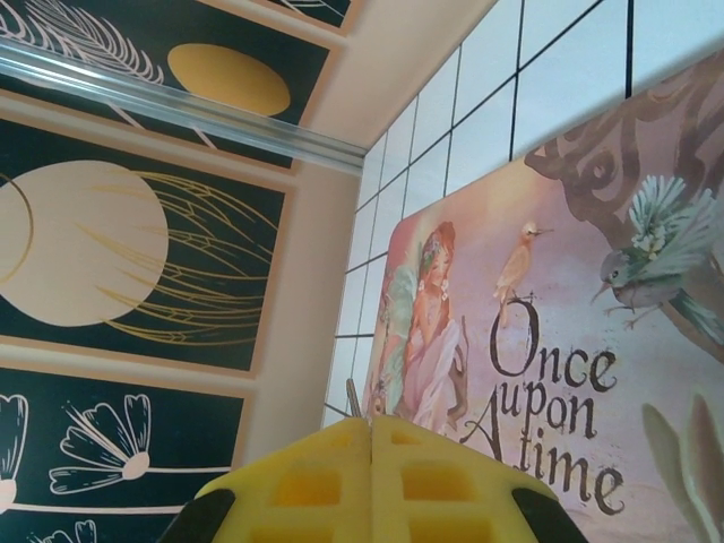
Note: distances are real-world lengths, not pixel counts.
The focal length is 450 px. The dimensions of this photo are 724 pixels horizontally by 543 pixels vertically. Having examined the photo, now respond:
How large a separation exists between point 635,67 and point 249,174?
2.048 ft

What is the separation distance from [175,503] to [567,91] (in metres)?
0.72

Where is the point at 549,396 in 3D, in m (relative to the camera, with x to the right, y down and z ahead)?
(0.056, 0.036, 0.132)

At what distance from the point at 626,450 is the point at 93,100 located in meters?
0.82

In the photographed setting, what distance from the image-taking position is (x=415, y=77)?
0.57 metres

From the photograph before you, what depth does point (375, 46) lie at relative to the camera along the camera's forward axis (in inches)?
21.28

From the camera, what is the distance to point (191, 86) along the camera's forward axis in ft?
2.25

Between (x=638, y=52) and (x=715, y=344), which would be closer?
(x=715, y=344)

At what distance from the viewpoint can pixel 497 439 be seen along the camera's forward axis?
0.15m

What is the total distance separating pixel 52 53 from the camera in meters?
0.65

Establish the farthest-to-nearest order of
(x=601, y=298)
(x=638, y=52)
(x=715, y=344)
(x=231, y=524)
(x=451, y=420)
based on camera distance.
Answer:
(x=638, y=52)
(x=451, y=420)
(x=601, y=298)
(x=715, y=344)
(x=231, y=524)

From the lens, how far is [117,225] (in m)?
0.68

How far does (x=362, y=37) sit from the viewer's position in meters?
0.53

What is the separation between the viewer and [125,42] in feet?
1.99

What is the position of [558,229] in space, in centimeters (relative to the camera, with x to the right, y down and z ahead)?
(6.3, -1.5, 14.2)

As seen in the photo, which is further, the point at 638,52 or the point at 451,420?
the point at 638,52

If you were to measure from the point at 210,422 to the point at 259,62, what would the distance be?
53.3 centimetres
